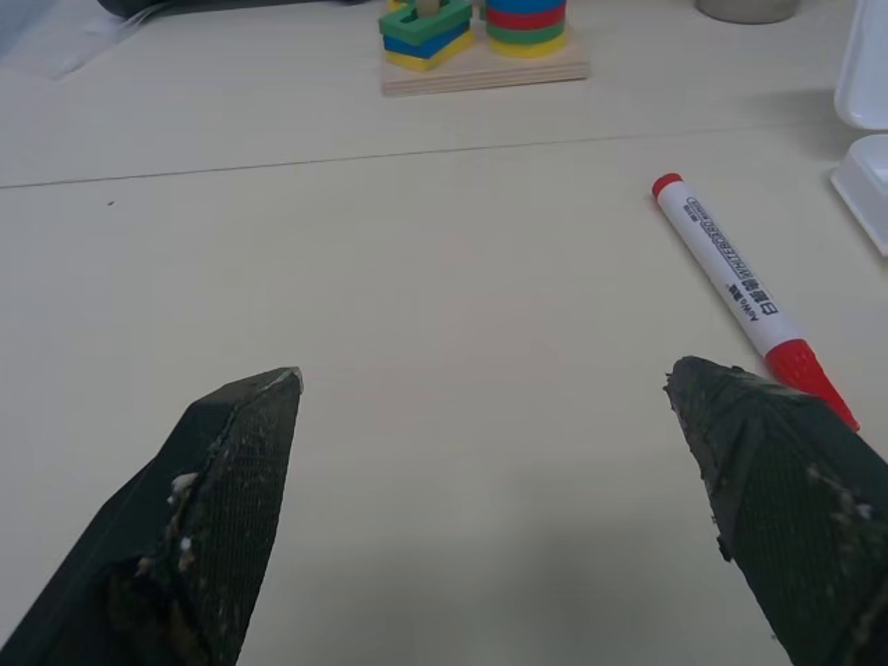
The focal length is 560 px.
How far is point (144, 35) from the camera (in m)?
0.444
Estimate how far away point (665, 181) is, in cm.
24.5
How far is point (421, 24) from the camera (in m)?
0.326
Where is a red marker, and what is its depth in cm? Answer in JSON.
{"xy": [736, 285], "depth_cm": 20.5}
